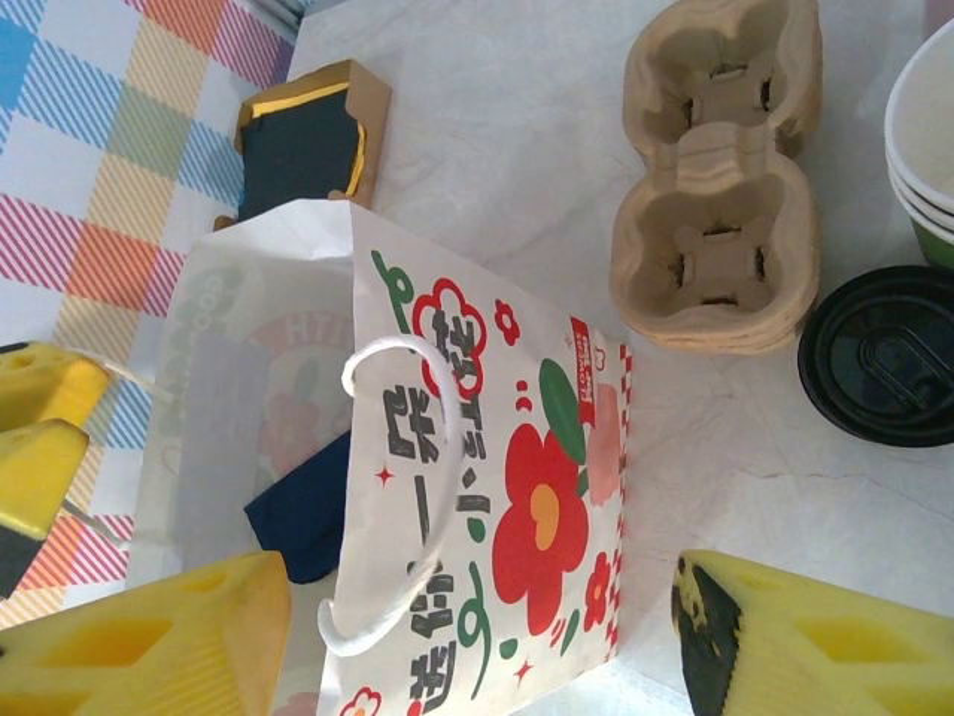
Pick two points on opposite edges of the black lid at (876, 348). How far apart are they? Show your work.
Actual span: about 8.8 cm
Edge pixels: (876, 270), (876, 442)
Span in the image = 442 - 270 = 172 px
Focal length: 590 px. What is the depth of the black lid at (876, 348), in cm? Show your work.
Depth = focal length * actual span / span in the image = 590 * 8.8 / 172 = 30.2 cm
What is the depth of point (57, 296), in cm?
66.8
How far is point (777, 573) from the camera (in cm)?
8.1
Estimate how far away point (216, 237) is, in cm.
26.8
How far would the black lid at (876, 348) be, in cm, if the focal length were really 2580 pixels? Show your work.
Depth = focal length * actual span / span in the image = 2580 * 8.8 / 172 = 132.0 cm
